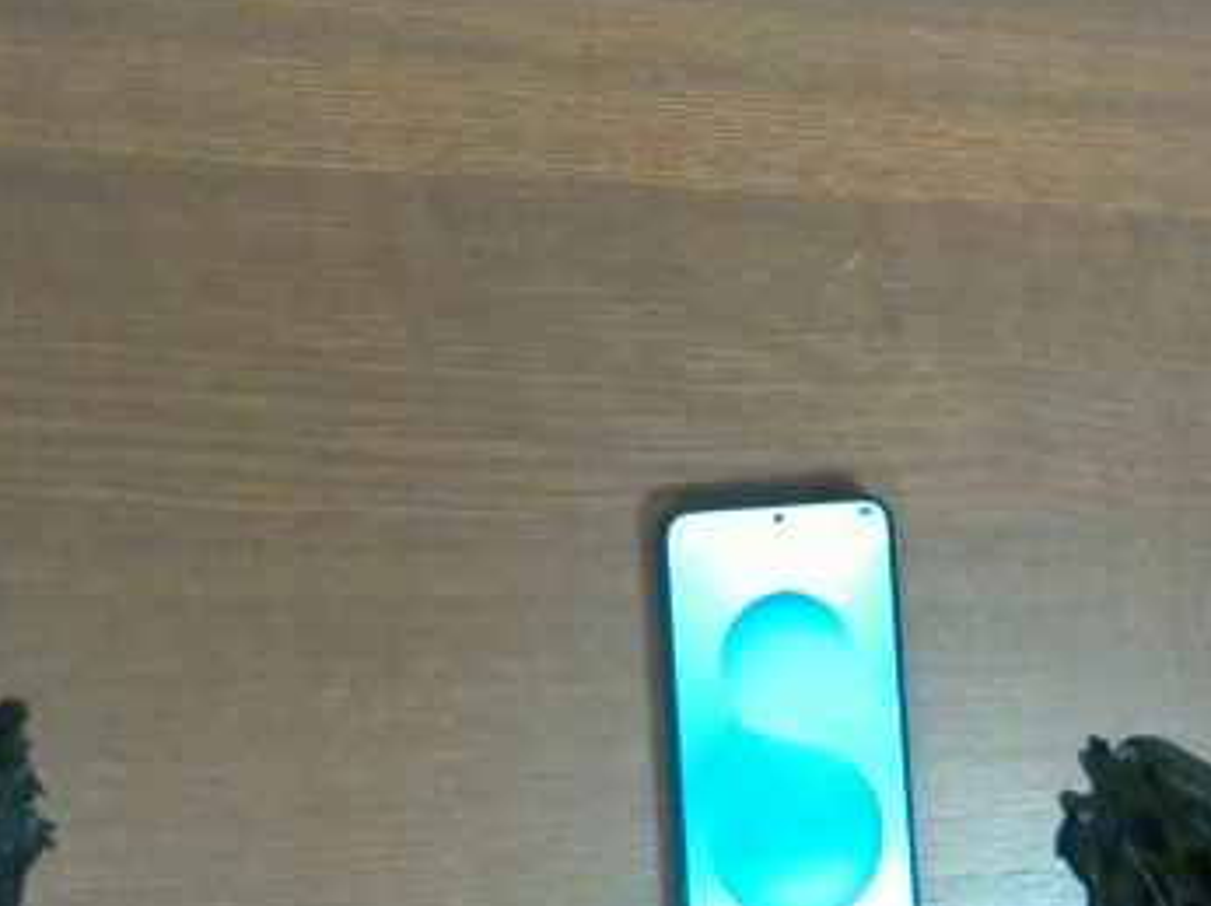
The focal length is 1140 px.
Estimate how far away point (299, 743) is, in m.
0.333
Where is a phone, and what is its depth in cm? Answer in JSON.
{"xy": [796, 809], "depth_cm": 34.9}
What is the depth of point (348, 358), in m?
0.343
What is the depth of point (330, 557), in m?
0.338
